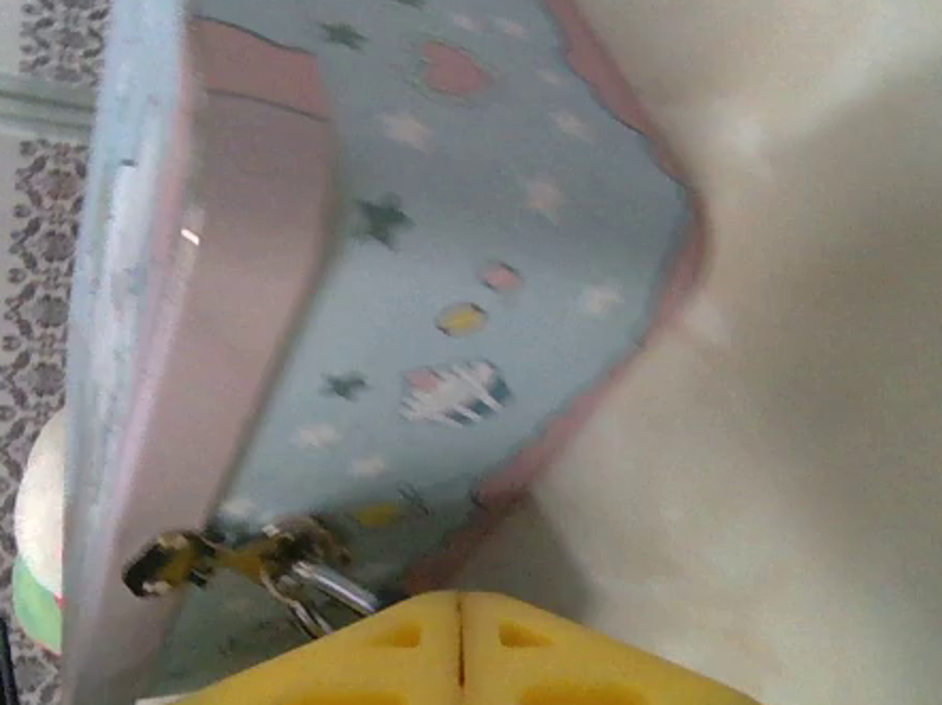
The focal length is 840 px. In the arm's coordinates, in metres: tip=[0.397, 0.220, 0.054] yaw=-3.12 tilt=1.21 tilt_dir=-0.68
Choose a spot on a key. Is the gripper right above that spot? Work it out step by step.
Key: at (231, 554)
Spot straight below the gripper: (749, 608)
Error right in the picture: about -0.064 m
Error up in the picture: about 0.004 m
Picture right, in the arm's axes = (cos(yaw), sin(yaw)) = (cos(-3.12), sin(-3.12)) = (-1.000, -0.022)
Picture up, in the arm's axes = (-sin(yaw), cos(yaw)) = (0.022, -1.000)
Move = error right * picture right + error up * picture up = -0.064 * (-1.000, -0.022) + 0.004 * (0.022, -1.000) = (0.064, -0.003) m
Target = tip + move = (0.397, 0.220) + (0.064, -0.003) = (0.461, 0.217) m
Length of the move = sqrt(0.064^2 + (-0.003)^2) = 0.064 m
Lined up (within 0.02 m)? 0.064 >= 0.02, so no
